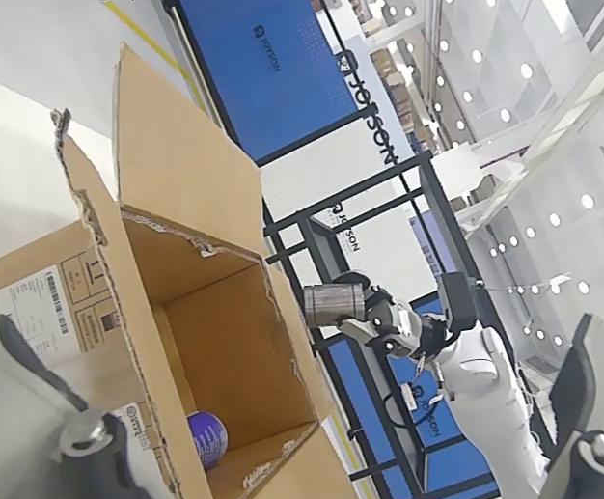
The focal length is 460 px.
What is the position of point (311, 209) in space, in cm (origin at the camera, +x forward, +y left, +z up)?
(117.0, -2.4, 9.7)

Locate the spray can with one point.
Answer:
(205, 440)

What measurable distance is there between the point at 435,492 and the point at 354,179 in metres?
2.613

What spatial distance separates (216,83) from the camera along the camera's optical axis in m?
3.690

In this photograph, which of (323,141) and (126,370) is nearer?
(126,370)

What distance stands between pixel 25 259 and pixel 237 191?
0.263 m

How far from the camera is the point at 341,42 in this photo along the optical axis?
3.492m

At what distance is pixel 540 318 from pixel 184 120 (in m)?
6.296

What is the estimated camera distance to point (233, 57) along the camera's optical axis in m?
3.668

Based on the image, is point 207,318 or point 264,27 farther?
point 264,27

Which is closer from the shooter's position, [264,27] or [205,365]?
[205,365]

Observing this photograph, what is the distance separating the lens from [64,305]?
33.5cm

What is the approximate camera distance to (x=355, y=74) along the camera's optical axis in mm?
3427

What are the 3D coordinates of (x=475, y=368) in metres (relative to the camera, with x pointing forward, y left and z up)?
(0.599, -0.236, -0.161)

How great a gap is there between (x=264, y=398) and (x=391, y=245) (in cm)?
282.0

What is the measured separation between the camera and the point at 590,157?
17.145ft

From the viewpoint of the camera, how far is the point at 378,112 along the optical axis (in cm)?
355.9

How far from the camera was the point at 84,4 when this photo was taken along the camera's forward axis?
98.21 inches

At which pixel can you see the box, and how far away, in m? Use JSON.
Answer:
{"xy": [191, 248], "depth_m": 0.501}
